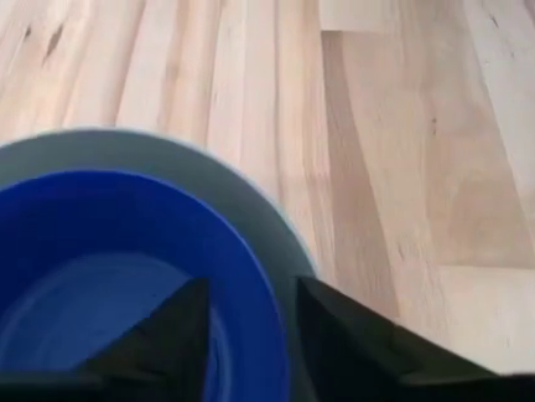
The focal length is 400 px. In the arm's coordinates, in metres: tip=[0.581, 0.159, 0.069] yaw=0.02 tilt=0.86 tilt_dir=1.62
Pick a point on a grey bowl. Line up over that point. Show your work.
Grey bowl: pixel (190, 156)
Where the gripper would land: (250, 355)
Gap right in the image ≈ -0.023 m
Gap up in the image ≈ 0.068 m
Image right, in the arm's axes = (cos(yaw), sin(yaw)) = (cos(0.02), sin(0.02)) = (1.000, 0.020)
Image up, in the arm's axes = (-sin(yaw), cos(yaw)) = (-0.020, 1.000)
Move = gap right × image right + gap up × image up = -0.023 × (1.000, 0.020) + 0.068 × (-0.020, 1.000) = (-0.024, 0.068) m
Target = tip + move = (0.581, 0.159) + (-0.024, 0.068) = (0.557, 0.227) m
Distance to move = √((-0.024)² + 0.068²) = 0.072 m
Lined up already (within 0.02 m)? 0.072 ≥ 0.02, so no
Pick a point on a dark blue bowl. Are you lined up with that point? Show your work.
Dark blue bowl: pixel (55, 273)
Where the gripper would land: (250, 355)
Gap right in the image ≈ -0.085 m
Gap up in the image ≈ 0.032 m
Image right, in the arm's axes = (cos(yaw), sin(yaw)) = (cos(0.02), sin(0.02)) = (1.000, 0.020)
Image up, in the arm's axes = (-sin(yaw), cos(yaw)) = (-0.020, 1.000)
Move = gap right × image right + gap up × image up = -0.085 × (1.000, 0.020) + 0.032 × (-0.020, 1.000) = (-0.086, 0.030) m
Target = tip + move = (0.581, 0.159) + (-0.086, 0.030) = (0.495, 0.189) m
Distance to move = √((-0.086)² + 0.030²) = 0.091 m
Lined up (within 0.02 m)? 0.091 ≥ 0.02, so no
